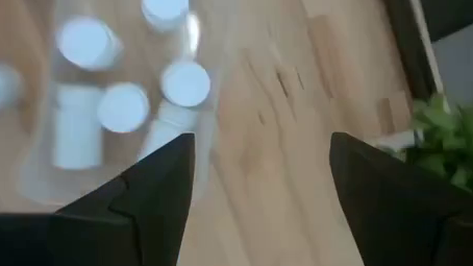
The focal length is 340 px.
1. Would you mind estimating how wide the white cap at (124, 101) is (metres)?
0.037 m
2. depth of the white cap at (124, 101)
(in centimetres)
25.9 cm
